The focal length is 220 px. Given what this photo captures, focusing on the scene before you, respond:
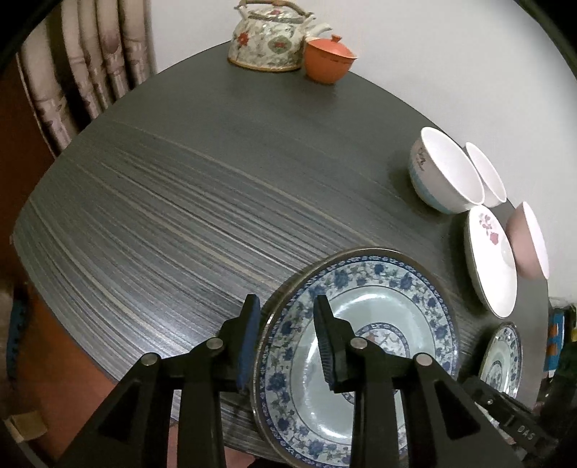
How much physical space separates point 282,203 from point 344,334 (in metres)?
0.13

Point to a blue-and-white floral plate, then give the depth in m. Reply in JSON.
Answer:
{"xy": [379, 317], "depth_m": 0.162}

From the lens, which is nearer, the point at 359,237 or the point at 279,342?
the point at 279,342

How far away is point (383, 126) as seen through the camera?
0.28 meters

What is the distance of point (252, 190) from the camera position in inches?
7.38

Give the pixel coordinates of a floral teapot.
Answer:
[269,38]

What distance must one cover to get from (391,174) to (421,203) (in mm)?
53

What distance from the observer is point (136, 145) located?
17.6cm

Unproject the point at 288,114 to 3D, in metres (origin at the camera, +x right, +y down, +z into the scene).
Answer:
(-0.002, -0.157, 0.236)

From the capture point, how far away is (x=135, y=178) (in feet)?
0.54

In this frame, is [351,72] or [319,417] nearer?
[319,417]

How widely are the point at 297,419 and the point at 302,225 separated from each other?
0.502 feet

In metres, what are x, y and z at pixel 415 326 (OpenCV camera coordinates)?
(0.112, 0.073, 0.165)

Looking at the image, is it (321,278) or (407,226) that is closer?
(321,278)

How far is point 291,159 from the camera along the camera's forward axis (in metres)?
0.21

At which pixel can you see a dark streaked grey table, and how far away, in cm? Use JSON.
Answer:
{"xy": [180, 202], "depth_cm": 16.8}

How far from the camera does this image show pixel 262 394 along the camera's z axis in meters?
0.11

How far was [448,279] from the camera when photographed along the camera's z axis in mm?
207

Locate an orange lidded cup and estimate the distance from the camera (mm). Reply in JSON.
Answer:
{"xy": [328, 59], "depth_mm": 234}

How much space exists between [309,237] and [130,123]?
0.25 metres

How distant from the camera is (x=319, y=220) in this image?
0.629 feet
